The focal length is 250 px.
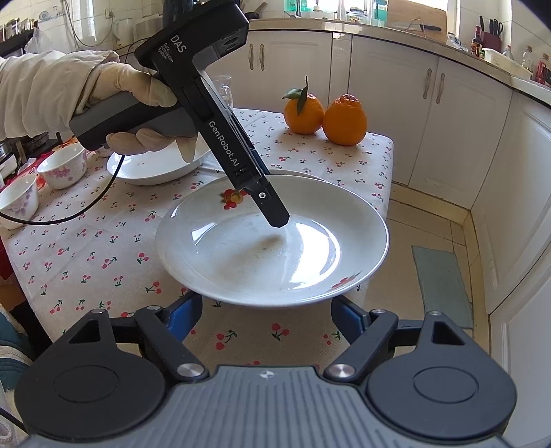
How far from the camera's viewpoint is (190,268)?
0.16 meters

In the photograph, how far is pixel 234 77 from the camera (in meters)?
1.16

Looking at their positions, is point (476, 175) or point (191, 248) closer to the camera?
point (191, 248)

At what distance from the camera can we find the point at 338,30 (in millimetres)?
771

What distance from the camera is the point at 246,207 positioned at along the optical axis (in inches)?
8.43

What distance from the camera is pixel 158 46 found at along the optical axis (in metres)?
0.13

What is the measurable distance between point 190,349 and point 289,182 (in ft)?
0.51

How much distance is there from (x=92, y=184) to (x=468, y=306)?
119.2 cm

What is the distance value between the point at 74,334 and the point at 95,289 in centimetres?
17.5

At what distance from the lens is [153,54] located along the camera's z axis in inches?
5.17

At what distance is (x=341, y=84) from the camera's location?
0.96 meters

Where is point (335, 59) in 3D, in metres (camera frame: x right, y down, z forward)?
(0.300, -0.773, 0.892)

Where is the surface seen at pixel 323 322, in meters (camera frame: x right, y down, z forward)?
(0.043, 0.066, 0.186)

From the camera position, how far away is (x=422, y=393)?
4.3 centimetres

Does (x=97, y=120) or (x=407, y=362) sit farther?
(x=97, y=120)

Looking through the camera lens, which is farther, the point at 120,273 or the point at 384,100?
the point at 384,100

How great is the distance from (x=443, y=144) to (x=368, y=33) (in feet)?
1.91

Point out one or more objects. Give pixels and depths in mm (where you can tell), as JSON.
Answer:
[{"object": "mat", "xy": [441, 279], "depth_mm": 843}, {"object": "glass", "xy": [222, 91]}]
